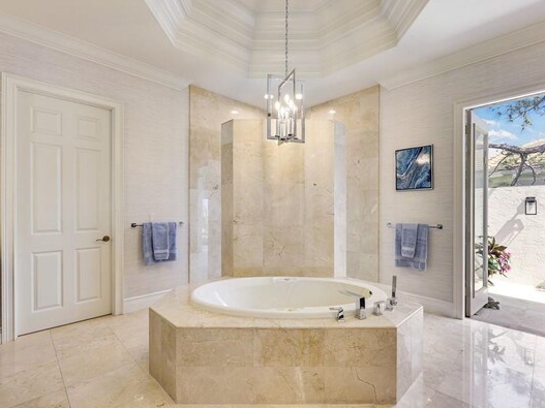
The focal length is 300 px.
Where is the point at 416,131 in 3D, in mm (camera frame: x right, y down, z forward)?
(1610, -808, 3324)

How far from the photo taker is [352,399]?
1.68 m

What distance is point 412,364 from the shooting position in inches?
72.3

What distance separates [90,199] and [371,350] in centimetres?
291

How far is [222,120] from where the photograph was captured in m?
4.05

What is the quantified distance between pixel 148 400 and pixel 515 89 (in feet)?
12.2

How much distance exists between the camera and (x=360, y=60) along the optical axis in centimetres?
316

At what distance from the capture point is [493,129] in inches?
178

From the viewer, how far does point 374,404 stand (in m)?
1.67

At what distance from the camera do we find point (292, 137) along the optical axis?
237cm

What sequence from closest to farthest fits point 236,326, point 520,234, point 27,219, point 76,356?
1. point 236,326
2. point 76,356
3. point 27,219
4. point 520,234

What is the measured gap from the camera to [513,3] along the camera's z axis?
2259mm

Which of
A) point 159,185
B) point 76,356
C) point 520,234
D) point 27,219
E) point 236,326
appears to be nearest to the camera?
point 236,326

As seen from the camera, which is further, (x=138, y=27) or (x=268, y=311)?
(x=138, y=27)

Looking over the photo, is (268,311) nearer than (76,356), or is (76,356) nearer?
(268,311)

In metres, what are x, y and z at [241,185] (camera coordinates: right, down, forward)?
(-0.31, -0.19, 3.03)

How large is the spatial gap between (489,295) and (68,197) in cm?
512

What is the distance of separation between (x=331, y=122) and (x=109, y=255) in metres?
2.69

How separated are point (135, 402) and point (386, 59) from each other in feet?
11.8

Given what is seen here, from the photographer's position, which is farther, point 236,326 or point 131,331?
point 131,331

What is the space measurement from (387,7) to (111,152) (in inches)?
120

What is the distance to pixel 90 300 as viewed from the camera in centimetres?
306

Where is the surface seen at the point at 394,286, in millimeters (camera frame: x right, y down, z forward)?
(824, 558, 1989)
